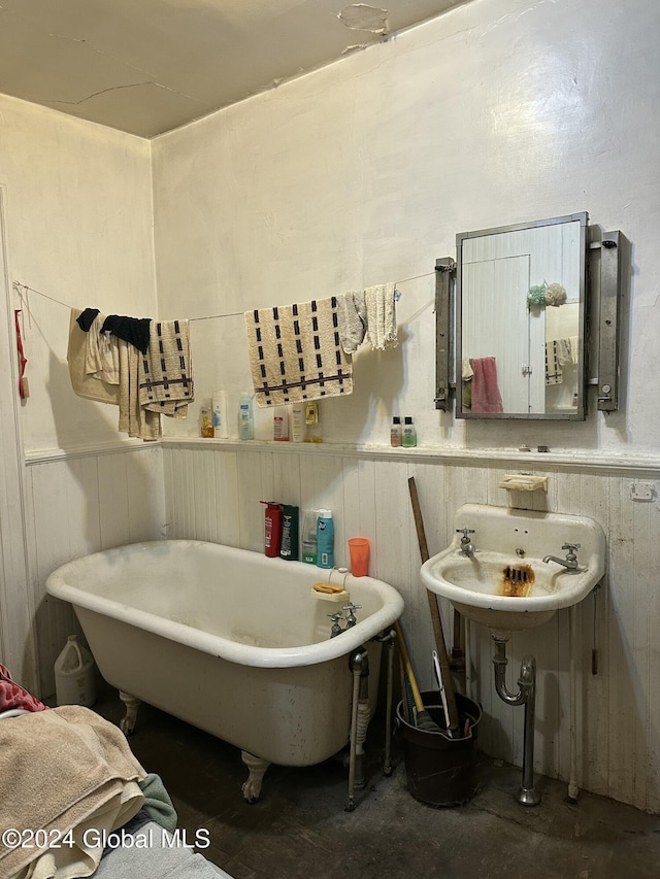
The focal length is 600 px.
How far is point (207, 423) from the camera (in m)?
2.898
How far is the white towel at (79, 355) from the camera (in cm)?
241.6
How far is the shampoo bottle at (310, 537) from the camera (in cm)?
249.4
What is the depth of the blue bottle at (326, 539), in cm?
243.4
